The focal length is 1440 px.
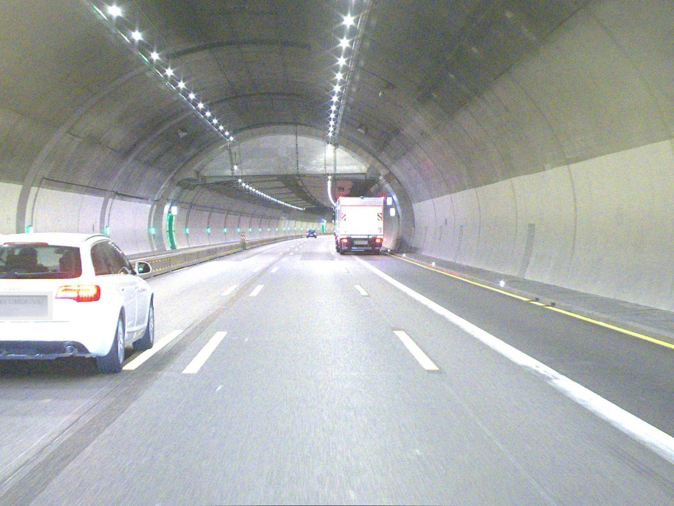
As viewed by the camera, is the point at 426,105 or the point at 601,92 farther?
the point at 426,105

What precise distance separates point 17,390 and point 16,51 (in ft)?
82.1

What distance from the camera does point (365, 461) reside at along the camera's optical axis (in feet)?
31.3

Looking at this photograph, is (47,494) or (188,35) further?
(188,35)

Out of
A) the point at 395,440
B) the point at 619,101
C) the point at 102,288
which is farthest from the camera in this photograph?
the point at 619,101

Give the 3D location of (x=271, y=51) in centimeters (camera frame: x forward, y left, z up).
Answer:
(5471, 249, 760)

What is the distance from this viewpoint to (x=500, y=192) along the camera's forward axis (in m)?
51.5

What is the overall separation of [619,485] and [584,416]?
326cm

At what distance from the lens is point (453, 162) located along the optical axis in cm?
6290

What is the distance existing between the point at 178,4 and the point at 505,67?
1072 centimetres

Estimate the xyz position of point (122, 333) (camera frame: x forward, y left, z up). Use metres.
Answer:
(14.39, 2.14, -0.79)

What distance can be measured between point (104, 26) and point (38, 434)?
31.3m

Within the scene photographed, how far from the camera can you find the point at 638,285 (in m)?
28.5

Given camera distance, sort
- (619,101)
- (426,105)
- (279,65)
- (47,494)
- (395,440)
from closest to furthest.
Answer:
(47,494) → (395,440) → (619,101) → (426,105) → (279,65)

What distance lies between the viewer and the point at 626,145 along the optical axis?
29610 millimetres

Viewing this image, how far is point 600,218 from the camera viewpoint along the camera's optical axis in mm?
33649

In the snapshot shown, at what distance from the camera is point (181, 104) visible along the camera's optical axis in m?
64.9

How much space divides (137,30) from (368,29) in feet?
22.9

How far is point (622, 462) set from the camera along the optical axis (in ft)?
31.2

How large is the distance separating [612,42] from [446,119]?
2769 cm

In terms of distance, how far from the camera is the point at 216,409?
12044mm

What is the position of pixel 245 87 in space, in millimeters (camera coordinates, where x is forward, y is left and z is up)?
(67211, 4246, 7659)

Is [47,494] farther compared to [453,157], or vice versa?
[453,157]
